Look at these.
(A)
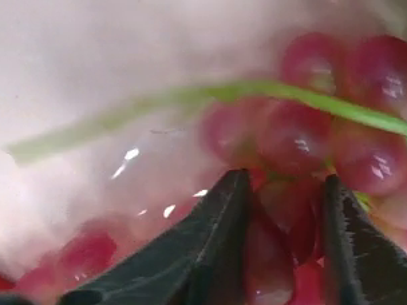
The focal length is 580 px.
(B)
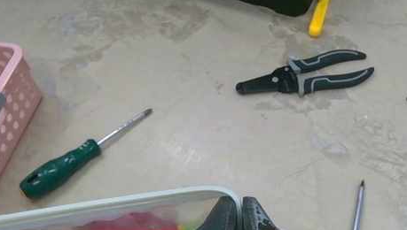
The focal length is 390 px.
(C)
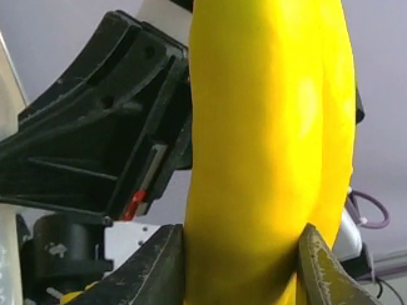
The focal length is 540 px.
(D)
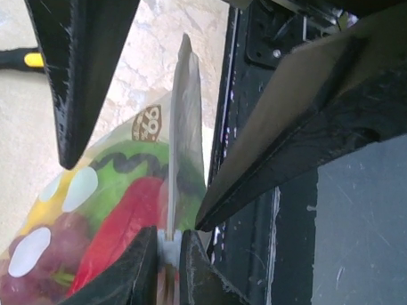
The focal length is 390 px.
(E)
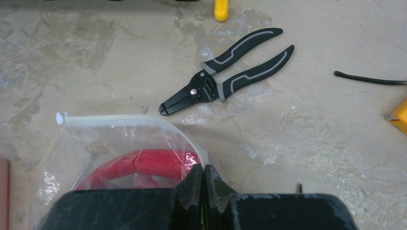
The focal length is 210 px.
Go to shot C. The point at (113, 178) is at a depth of 0.29 metres.
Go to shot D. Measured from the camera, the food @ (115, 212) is 0.18 metres away.
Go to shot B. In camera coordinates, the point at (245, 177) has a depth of 0.42 metres.
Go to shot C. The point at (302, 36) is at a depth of 0.12 metres.
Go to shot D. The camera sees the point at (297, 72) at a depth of 0.11 metres.
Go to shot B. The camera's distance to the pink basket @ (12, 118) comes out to 0.45 metres.
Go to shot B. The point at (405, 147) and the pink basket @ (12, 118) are 0.44 metres apart.
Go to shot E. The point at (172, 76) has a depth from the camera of 0.27 metres.
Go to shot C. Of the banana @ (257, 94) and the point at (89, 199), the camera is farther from the point at (89, 199).
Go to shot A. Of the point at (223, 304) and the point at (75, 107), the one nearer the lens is the point at (223, 304).
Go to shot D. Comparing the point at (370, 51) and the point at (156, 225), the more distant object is the point at (156, 225).
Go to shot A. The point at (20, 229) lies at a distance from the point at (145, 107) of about 0.06 metres.
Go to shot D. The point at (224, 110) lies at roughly 0.43 metres from the camera.
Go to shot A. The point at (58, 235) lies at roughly 0.20 metres from the camera.
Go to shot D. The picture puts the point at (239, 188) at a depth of 0.12 metres.
